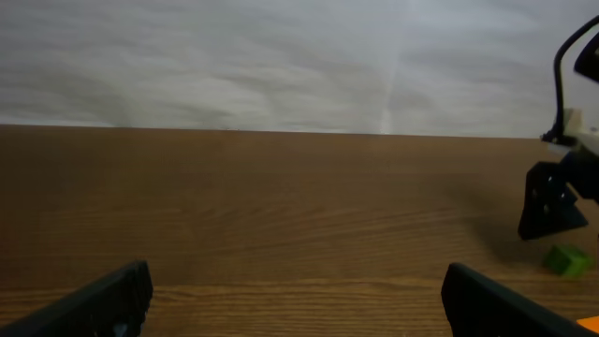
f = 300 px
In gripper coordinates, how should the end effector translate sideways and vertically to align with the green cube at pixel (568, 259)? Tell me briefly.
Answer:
Go 29.4 cm to the right and 16.5 cm down.
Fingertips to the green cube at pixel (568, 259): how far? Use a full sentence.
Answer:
The green cube at pixel (568, 259) is located 39.4 cm from the end effector's fingertips.
